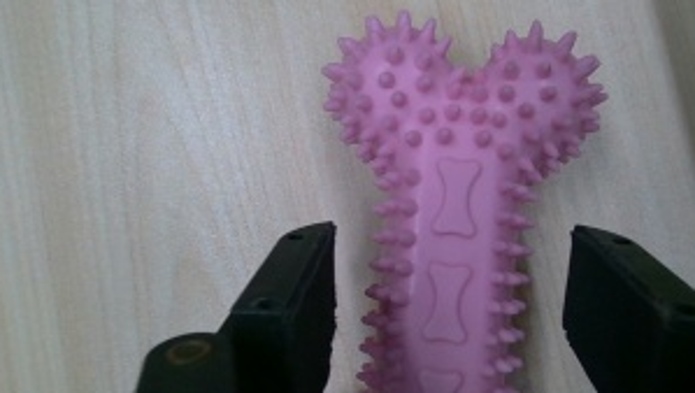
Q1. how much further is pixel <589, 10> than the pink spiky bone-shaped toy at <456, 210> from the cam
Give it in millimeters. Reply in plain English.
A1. Estimated 27 mm.

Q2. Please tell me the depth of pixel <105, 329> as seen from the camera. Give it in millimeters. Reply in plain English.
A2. 135 mm, roughly.

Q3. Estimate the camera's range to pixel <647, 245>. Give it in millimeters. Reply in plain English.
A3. Roughly 118 mm.

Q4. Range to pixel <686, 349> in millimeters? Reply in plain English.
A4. Roughly 61 mm from the viewpoint.

